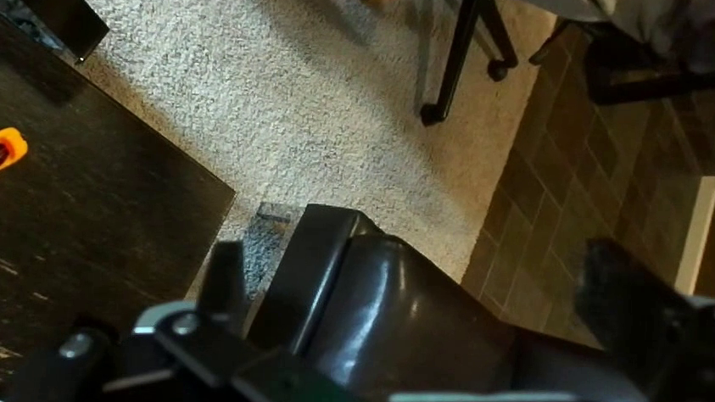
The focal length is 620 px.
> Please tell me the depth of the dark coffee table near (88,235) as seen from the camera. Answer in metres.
approx. 0.619 m
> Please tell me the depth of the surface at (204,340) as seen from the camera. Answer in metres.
approx. 0.110 m
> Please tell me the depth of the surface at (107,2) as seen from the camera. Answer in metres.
approx. 1.039 m
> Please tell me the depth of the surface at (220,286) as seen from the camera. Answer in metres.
approx. 0.131 m
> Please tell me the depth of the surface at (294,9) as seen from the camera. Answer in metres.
approx. 1.329 m
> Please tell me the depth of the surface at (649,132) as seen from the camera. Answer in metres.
approx. 2.927 m
